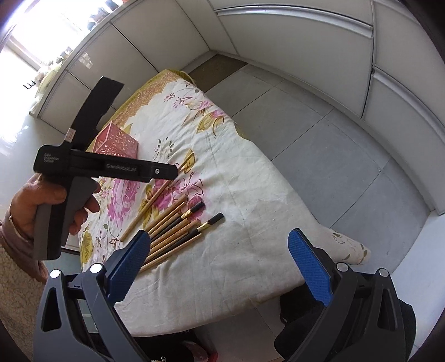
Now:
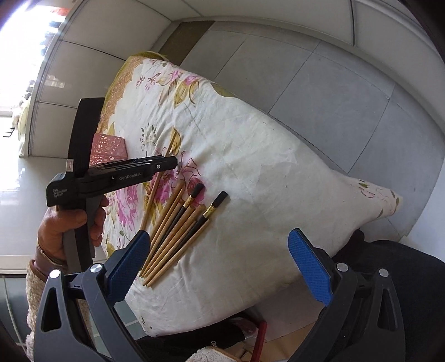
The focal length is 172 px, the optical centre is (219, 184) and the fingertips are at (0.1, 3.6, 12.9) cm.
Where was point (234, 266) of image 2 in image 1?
[214, 279]
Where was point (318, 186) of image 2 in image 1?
[299, 224]
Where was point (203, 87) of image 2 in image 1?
[227, 124]
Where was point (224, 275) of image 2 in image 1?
[202, 285]
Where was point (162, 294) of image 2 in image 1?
[130, 293]
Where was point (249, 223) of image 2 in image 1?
[237, 243]
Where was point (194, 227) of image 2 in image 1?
[185, 237]
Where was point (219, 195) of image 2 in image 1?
[216, 215]
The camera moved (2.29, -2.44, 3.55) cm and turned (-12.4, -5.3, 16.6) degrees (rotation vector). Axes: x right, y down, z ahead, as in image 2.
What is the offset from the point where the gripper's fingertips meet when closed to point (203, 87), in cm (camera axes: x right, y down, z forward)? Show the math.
Same point in image 1: (227, 124)
Lens distortion: too large to triangulate
Depth by eye ≈ 22.5 cm
Right of the camera ≈ -2.4 cm
Down from the camera ≈ -14.3 cm
Offset = (right, down, depth) - fingertips = (-2.4, -14.3, 22.5) - (0.1, 3.6, 12.9) = (-2.5, -17.9, 9.6) cm
Between the fingers? no
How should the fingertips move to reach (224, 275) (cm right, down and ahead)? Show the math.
Same point in image 1: (202, 285)
Lens distortion: too large to triangulate
Depth by eye ≈ 19.5 cm
Right of the camera ≈ 0.7 cm
Down from the camera ≈ 11.6 cm
Offset = (right, down, depth) - fingertips = (0.7, 11.6, 19.5) - (0.1, 3.6, 12.9) = (0.6, 8.0, 6.6) cm
Between the fingers? no
